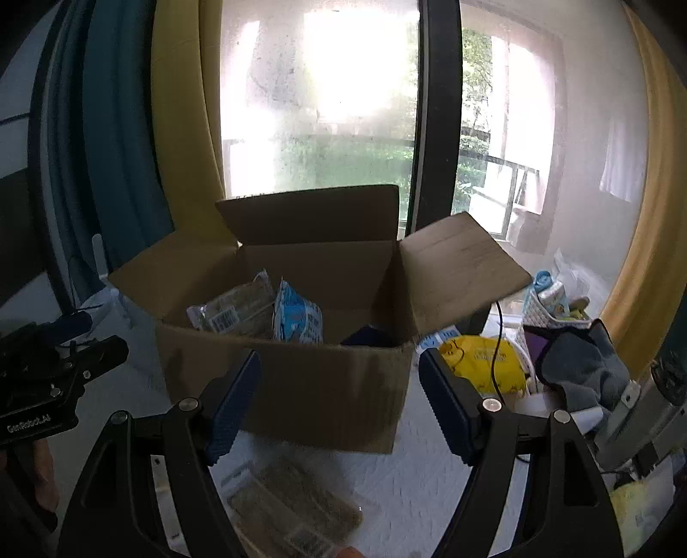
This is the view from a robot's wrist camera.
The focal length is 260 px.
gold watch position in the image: not in frame
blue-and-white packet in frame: yes
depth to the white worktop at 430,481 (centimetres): 21.3
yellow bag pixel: 485,361
